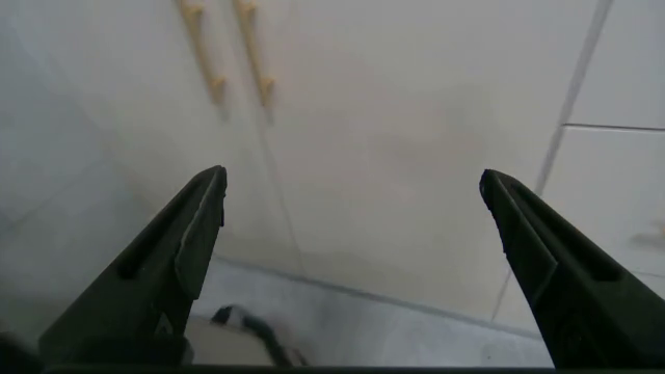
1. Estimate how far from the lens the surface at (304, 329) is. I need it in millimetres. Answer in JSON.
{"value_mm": 758}
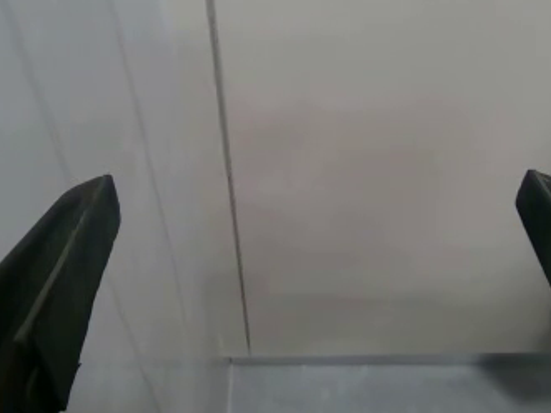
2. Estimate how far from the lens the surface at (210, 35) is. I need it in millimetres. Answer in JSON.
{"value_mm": 439}
